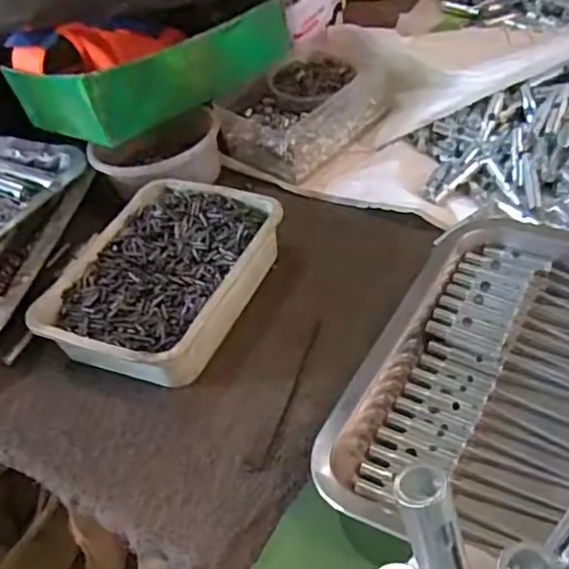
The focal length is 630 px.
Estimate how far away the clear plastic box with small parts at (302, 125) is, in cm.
60.8
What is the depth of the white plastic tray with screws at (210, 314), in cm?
47.8
